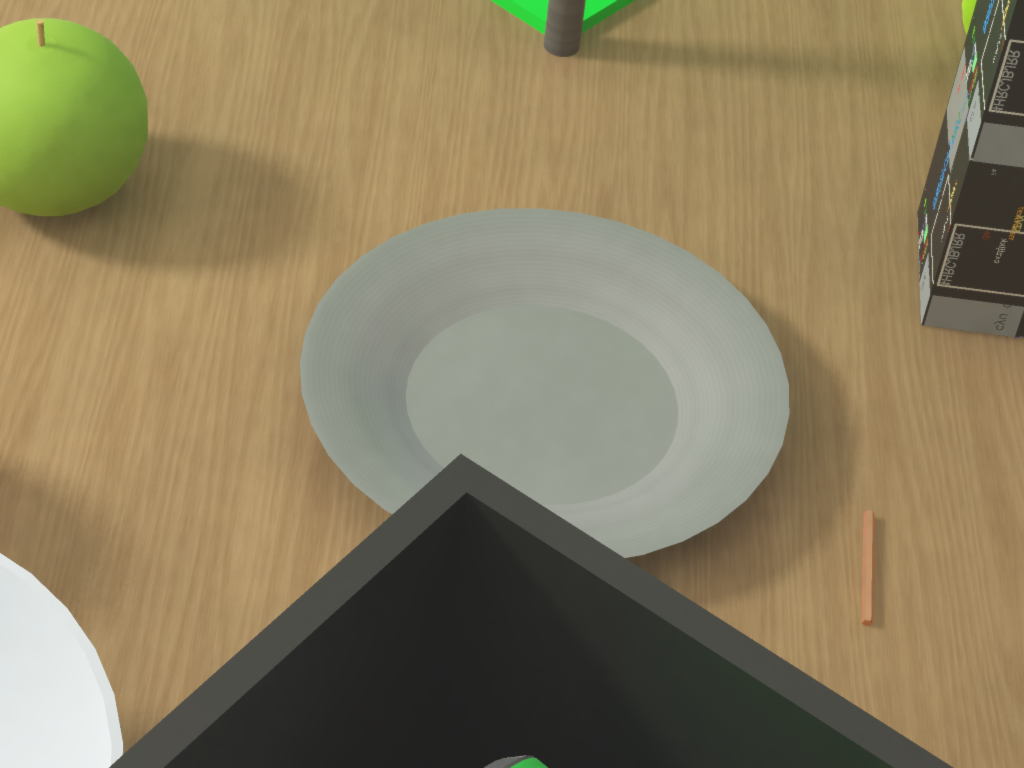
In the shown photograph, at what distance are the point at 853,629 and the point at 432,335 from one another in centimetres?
18.3

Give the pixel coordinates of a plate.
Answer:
(549, 372)

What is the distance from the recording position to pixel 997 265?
830mm

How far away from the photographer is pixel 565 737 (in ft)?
1.93

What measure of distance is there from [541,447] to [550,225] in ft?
0.33

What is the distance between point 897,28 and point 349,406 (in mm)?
330

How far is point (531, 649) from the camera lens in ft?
1.89

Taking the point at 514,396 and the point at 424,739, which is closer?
the point at 424,739

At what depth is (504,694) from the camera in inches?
23.44

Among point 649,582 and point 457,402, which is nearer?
point 649,582

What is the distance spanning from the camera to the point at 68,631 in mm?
643

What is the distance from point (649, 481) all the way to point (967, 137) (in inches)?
6.45

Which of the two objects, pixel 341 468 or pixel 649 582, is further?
pixel 341 468

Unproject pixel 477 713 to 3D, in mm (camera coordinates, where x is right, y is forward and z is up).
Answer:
(-9, 609, -86)

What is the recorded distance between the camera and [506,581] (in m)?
0.57

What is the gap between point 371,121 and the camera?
2.983ft

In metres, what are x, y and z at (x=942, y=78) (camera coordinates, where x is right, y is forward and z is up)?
(0.177, 0.958, 0.125)

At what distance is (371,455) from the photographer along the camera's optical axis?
0.77 meters
